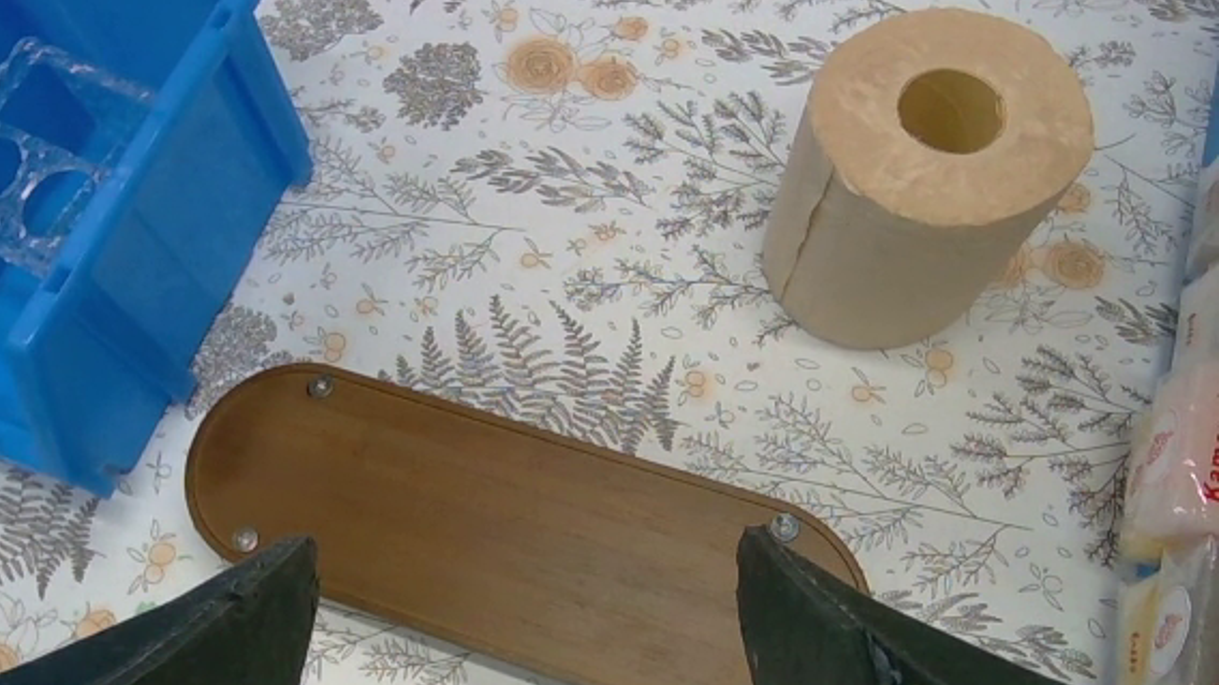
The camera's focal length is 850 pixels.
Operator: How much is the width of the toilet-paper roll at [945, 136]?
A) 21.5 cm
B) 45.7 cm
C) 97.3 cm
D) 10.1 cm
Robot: D)
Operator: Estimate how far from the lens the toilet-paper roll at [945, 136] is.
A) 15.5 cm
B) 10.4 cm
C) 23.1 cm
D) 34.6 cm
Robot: D)
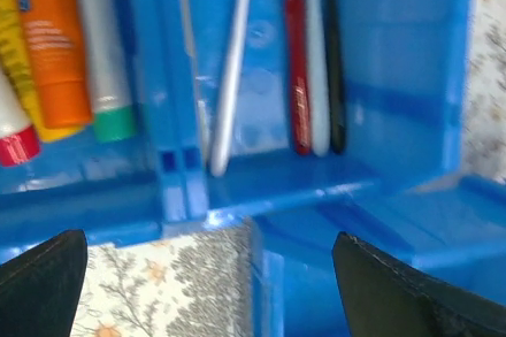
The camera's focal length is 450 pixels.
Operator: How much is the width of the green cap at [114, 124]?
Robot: 2.5 cm
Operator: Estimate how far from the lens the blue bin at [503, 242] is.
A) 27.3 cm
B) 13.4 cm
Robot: A)
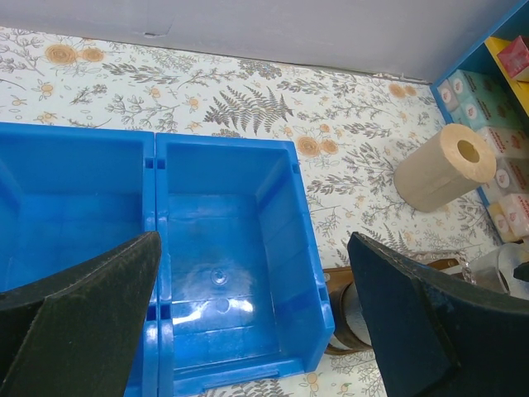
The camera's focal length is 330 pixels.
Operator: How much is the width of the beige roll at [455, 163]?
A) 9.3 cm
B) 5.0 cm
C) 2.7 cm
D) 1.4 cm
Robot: A)
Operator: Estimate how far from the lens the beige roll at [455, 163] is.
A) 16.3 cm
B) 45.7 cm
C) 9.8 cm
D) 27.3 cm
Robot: B)
